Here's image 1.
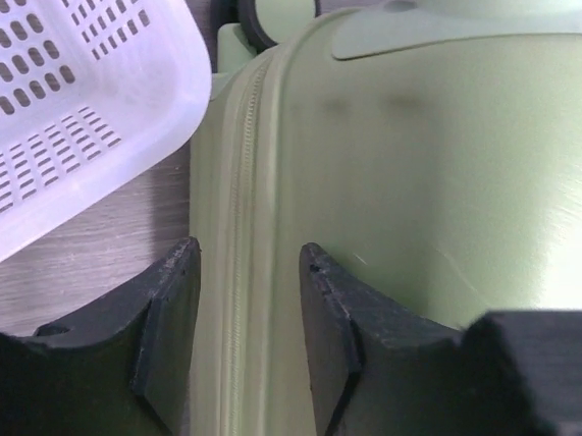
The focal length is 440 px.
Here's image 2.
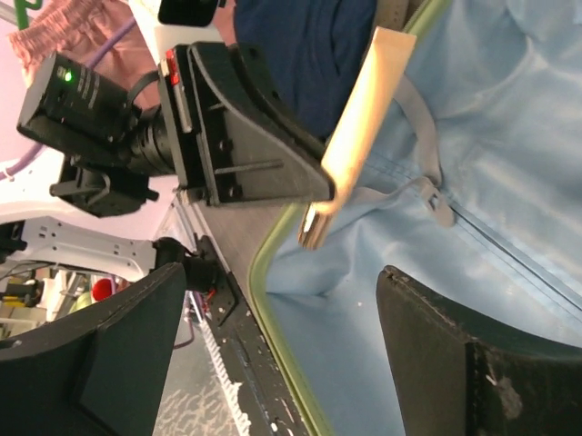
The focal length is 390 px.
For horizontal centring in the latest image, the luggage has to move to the left.
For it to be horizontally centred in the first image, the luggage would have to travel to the left.
